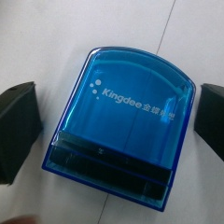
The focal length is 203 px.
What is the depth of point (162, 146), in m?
0.08
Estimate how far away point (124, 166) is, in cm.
7.8
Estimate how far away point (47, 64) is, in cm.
10.2
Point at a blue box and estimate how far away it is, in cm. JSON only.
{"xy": [124, 126], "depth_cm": 8.1}
